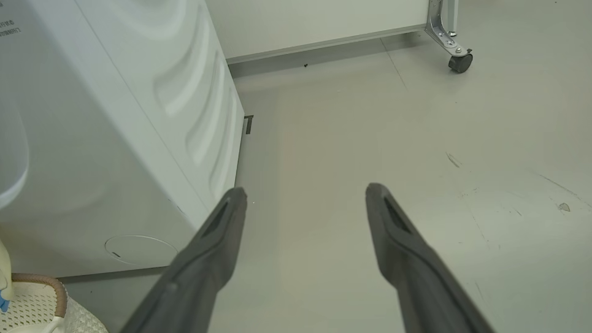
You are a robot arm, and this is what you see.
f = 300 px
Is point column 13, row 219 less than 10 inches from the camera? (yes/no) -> No
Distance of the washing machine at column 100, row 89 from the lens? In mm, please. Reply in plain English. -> The camera is separated from the washing machine at column 100, row 89 by 290 millimetres.
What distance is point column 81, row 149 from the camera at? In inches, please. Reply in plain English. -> The distance between the lens and point column 81, row 149 is 13.0 inches.
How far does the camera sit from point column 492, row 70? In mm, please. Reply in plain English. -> Along the camera's viewing axis, point column 492, row 70 is 810 millimetres out.
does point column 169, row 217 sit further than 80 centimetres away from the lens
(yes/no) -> No
